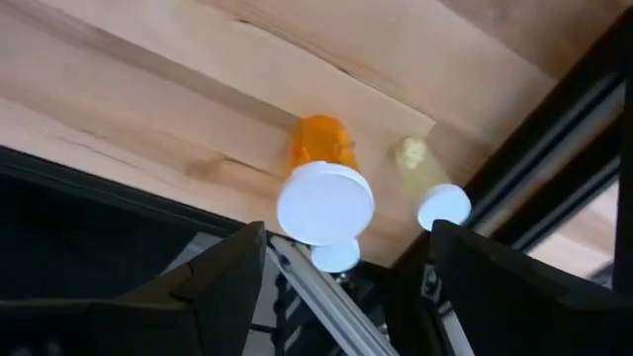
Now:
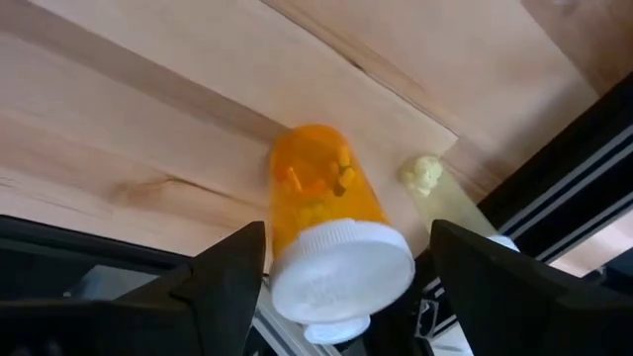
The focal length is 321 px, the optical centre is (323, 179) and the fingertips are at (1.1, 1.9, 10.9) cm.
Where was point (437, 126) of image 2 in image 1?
[417, 113]
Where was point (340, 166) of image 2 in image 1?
[339, 145]
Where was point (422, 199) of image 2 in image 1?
[409, 170]
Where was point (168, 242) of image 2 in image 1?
[228, 210]
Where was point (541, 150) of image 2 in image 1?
[516, 130]
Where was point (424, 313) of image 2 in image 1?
[428, 277]
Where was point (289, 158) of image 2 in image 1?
[302, 141]
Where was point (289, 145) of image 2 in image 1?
[301, 131]
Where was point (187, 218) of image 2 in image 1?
[238, 189]
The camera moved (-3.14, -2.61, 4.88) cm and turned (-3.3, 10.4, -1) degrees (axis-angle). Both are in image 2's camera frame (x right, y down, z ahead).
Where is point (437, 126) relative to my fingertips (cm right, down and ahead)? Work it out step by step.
In image 1: (417, 113)
Lens distortion: small
With the camera's turn undone = (417, 113) rotated by (3.3, -10.4, 1) degrees = (358, 97)
Disparity in x = 358 − 437 = -79 px
Pixels from centre = 358 − 323 = 35 px
Depth = (focal length × move right − pixels from centre × move ahead) / disparity = (321 × (-3.14) − 35 × 4.88) / (-79) = (-1007.94 − 170.8) / (-79) = -1178.74 / (-79) = 14.9 cm
Right of the camera = (x − centre x) × depth / focal length = (437 − 323) × 14.9 / 321 = 5.3 cm
Down from the camera = (y − centre y) × depth / focal length = (126 − 179) × 14.9 / 321 = -2.5 cm
Offset = (right, down, depth) − fingertips = (5.3, -2.5, 14.9) − (1.1, 1.9, 10.9) = (4.2, -4.4, 4.0) cm
Between the fingers? no
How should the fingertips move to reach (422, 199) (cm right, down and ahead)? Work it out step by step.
In image 1: (409, 170)
Lens distortion: small
With the camera's turn undone = (409, 170) rotated by (3.3, -10.4, 1) degrees = (349, 153)
Disparity in x = 349 − 422 = -73 px
Pixels from centre = 349 − 323 = 26 px
Depth = (focal length × move right − pixels from centre × move ahead) / disparity = (321 × (-3.14) − 26 × 4.88) / (-73) = (-1007.94 − 126.88) / (-73) = -1134.82 / (-73) = 15.5 cm
Right of the camera = (x − centre x) × depth / focal length = (422 − 323) × 15.5 / 321 = 4.8 cm
Down from the camera = (y − centre y) × depth / focal length = (199 − 179) × 15.5 / 321 = 1.0 cm
Offset = (right, down, depth) − fingertips = (4.8, 1.0, 15.5) − (1.1, 1.9, 10.9) = (3.7, -0.9, 4.6) cm
Between the fingers? no
